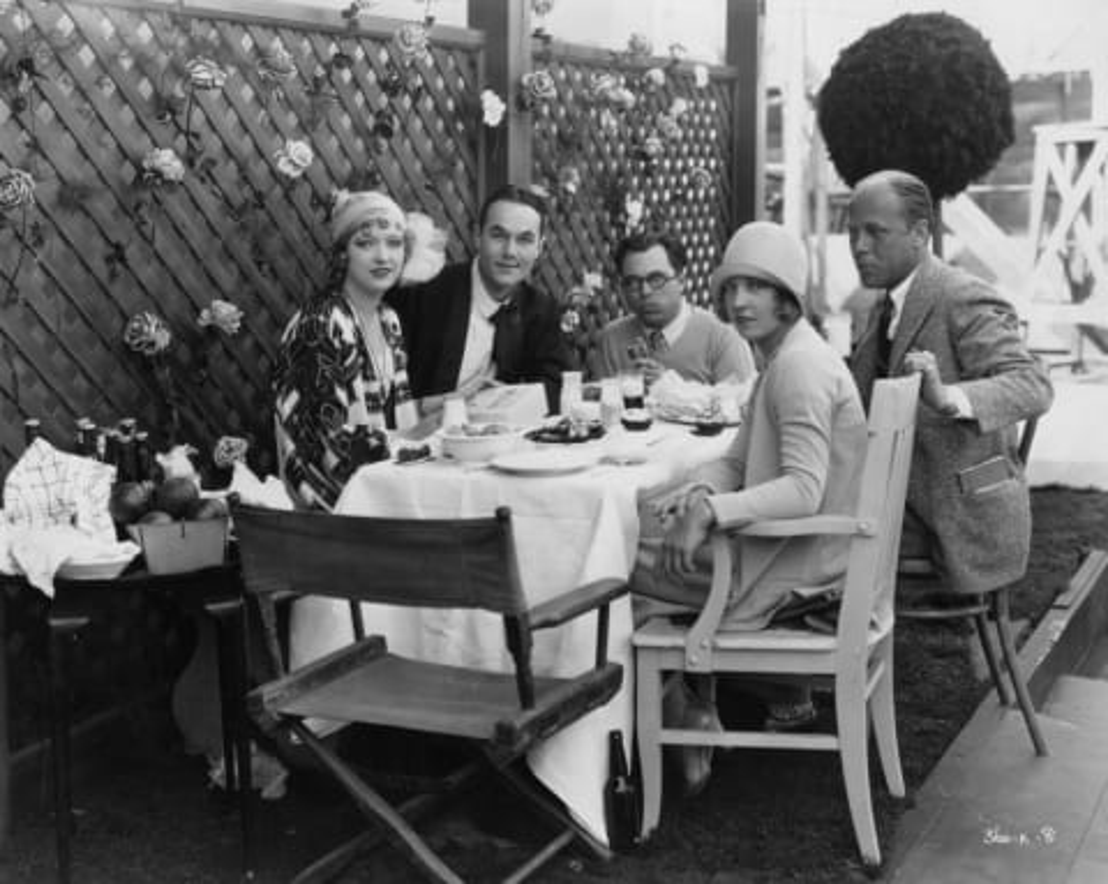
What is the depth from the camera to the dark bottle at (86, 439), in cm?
347.9
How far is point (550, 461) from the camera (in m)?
3.305
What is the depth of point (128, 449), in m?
3.561
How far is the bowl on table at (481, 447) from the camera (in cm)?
344.7
